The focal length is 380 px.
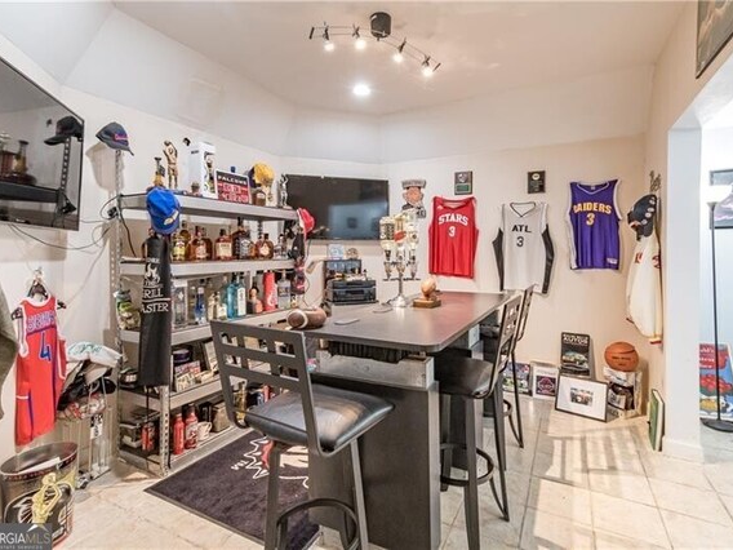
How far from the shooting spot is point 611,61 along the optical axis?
9.83 feet

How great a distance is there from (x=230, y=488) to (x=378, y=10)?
121 inches

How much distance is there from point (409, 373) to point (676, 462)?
2217 mm

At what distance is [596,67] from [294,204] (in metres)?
3.14

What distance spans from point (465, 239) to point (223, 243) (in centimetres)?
246

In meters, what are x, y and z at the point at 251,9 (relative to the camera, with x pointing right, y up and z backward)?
(-0.73, 1.68, -2.44)

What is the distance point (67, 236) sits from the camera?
2385 mm

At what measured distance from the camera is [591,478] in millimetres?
2253

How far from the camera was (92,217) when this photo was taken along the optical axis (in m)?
2.53

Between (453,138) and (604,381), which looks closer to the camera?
(604,381)

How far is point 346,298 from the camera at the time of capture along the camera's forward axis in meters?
4.20

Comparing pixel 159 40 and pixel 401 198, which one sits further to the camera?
pixel 401 198

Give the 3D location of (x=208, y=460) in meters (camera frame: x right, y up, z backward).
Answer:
(-1.05, -1.24, -2.60)

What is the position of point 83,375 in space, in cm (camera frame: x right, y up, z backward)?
(-162, -57, -226)

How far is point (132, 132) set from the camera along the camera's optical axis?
275cm

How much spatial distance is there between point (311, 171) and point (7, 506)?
3.56m

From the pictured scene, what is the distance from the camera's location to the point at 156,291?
2316mm

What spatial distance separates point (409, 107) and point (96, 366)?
359 cm

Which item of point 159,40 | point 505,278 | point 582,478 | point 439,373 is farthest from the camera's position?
point 505,278

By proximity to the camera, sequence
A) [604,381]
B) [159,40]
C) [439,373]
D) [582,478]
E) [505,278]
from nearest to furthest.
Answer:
[439,373] < [582,478] < [159,40] < [604,381] < [505,278]

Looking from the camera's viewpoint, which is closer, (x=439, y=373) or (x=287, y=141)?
(x=439, y=373)

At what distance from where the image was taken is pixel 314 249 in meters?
4.44

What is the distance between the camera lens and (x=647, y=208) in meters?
2.67
